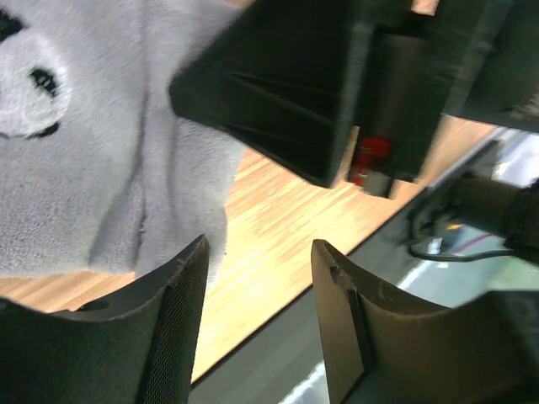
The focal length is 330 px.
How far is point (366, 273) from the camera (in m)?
0.10
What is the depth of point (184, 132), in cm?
14.2
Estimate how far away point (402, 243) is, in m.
0.37
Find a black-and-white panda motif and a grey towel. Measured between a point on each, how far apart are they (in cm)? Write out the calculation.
Black-and-white panda motif: pixel (34, 88), depth ~ 11.3 cm
Grey towel: pixel (113, 181), depth ~ 13.8 cm
Offset in the image plane ~ 3.4 cm
Depth offset = 13.8 - 11.3 = 2.5 cm
Straight-line distance = sqrt(offset in the image plane**2 + depth offset**2) = sqrt(3.4**2 + 2.5**2) = 4.2 cm
